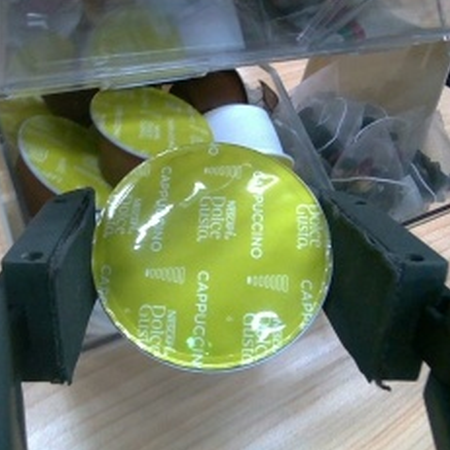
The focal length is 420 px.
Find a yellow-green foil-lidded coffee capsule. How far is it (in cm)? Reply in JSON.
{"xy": [211, 242], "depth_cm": 8.6}
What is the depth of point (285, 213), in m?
0.087
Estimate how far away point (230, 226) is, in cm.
8.7
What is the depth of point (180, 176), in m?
0.092
